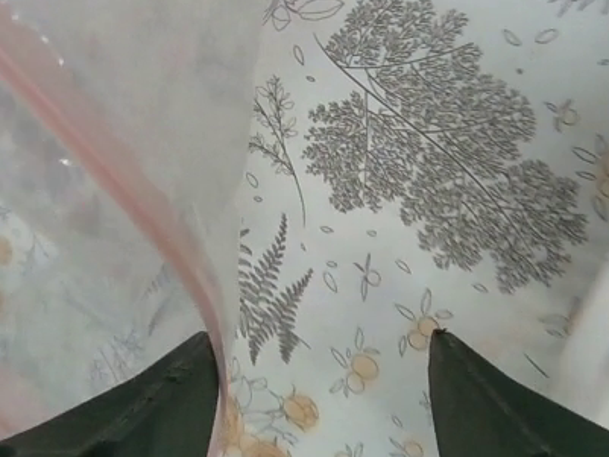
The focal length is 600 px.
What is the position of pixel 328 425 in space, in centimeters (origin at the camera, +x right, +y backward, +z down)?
(1.2, -27.8, 9.4)

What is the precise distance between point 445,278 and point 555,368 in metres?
0.055

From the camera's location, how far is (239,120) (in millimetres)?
277

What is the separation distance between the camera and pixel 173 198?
0.301 meters

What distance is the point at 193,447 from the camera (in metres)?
0.119

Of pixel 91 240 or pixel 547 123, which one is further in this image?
pixel 91 240

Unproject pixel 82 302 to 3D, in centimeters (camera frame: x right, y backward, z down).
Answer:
(-12.8, -34.7, 4.3)

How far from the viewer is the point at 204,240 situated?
0.297 m

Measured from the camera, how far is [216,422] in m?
0.310

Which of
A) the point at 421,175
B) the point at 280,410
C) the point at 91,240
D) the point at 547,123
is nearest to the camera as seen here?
the point at 547,123

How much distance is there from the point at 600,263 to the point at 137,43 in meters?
0.228

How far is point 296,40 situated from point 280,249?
3.61 inches

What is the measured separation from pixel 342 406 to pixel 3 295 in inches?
9.35

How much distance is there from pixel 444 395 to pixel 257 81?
18.3 centimetres

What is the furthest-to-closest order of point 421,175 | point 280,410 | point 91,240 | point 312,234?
point 91,240, point 280,410, point 312,234, point 421,175

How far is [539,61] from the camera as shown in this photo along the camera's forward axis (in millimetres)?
213

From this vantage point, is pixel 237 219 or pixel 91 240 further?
pixel 91 240

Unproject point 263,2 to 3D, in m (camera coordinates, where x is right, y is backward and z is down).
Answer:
(-0.017, -0.264, -0.097)

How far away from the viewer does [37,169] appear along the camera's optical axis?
0.348 metres

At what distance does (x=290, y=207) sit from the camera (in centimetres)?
27.1

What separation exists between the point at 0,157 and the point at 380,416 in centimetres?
26.8

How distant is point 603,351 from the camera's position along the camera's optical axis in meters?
0.134

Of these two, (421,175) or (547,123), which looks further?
(421,175)
